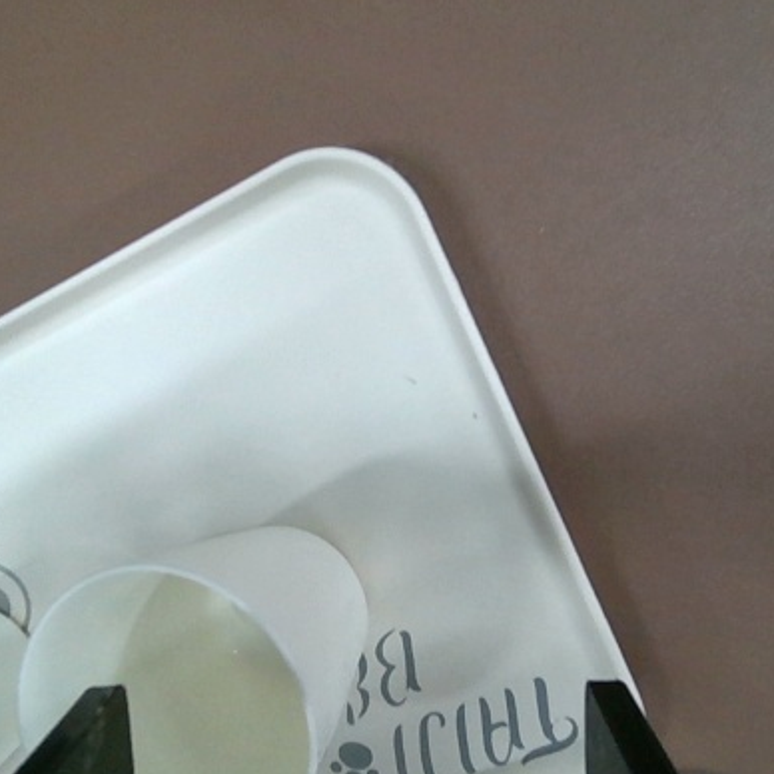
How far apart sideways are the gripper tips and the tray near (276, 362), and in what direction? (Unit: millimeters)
31 mm left.
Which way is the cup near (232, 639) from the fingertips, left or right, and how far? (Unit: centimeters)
4.6 cm left.
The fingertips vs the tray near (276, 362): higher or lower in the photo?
Lower.
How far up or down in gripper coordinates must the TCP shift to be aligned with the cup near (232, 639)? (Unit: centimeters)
2.4 cm down.
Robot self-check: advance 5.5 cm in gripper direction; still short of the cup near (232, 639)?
Yep.
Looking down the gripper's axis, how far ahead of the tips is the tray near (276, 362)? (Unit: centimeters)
9.4 cm.
